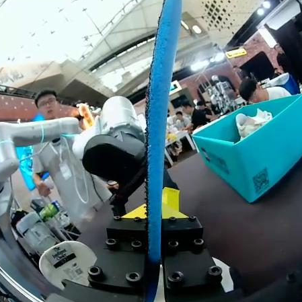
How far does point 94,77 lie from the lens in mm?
5232

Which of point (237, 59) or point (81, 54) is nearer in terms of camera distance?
point (81, 54)

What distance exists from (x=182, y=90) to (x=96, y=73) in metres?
4.064

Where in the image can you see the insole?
(159, 114)

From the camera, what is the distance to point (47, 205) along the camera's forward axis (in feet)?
5.060

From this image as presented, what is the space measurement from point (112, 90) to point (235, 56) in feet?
19.427

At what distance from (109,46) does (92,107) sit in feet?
10.522

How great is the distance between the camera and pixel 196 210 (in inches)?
13.18

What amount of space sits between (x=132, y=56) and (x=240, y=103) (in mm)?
4820

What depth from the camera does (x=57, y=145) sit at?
806 mm

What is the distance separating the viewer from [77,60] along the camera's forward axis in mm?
3893

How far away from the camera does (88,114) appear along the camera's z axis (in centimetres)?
476.1

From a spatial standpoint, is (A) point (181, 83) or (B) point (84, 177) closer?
(B) point (84, 177)

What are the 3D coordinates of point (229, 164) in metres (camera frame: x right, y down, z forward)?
(0.172, 0.031, 0.276)

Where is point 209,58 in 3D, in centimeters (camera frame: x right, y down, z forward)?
(263.7, -428.0, 515.4)

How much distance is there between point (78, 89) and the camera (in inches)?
201.23

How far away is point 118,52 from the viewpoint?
4747 mm

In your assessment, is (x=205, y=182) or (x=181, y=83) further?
(x=181, y=83)
